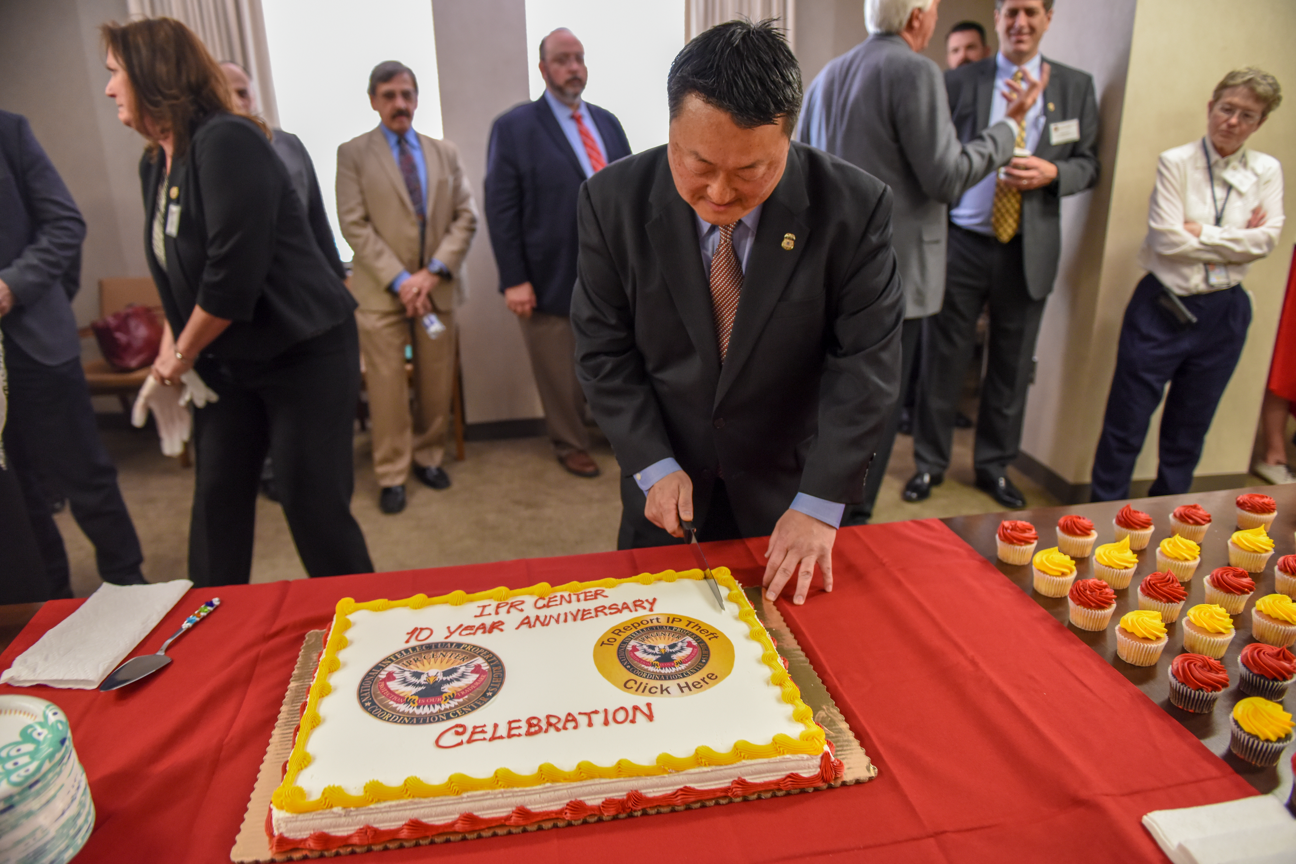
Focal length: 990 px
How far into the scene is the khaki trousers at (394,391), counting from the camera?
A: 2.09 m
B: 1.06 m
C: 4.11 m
C: 4.11 m
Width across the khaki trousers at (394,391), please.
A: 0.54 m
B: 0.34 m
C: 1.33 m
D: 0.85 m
B: 0.34 m
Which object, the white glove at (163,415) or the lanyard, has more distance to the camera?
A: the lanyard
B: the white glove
A: the lanyard
